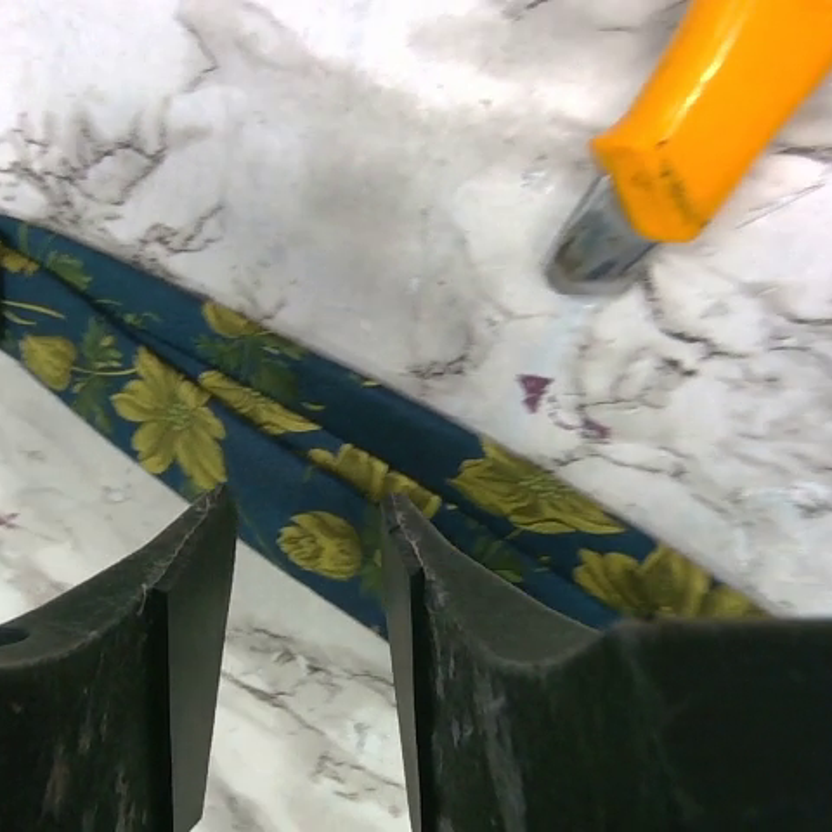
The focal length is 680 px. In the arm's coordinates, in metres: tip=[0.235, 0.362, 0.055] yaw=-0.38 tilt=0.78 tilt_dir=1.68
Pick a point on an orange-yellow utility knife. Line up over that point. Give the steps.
Orange-yellow utility knife: at (744, 61)
Spot straight below the gripper: (361, 472)
Error right in the picture ≈ 0.078 m
Error up in the picture ≈ 0.085 m
Picture right, in the arm's axes = (cos(yaw), sin(yaw)) = (cos(-0.38), sin(-0.38)) = (0.929, -0.371)
Picture up, in the arm's axes = (-sin(yaw), cos(yaw)) = (0.371, 0.929)
Move = error right × picture right + error up × picture up = 0.078 × (0.929, -0.371) + 0.085 × (0.371, 0.929) = (0.104, 0.050) m
Goal = tip + move = (0.235, 0.362) + (0.104, 0.050) = (0.339, 0.412) m
Distance to move = √(0.104² + 0.050²) = 0.115 m
Already lined up (within 0.02 m)? 0.115 ≥ 0.02, so no
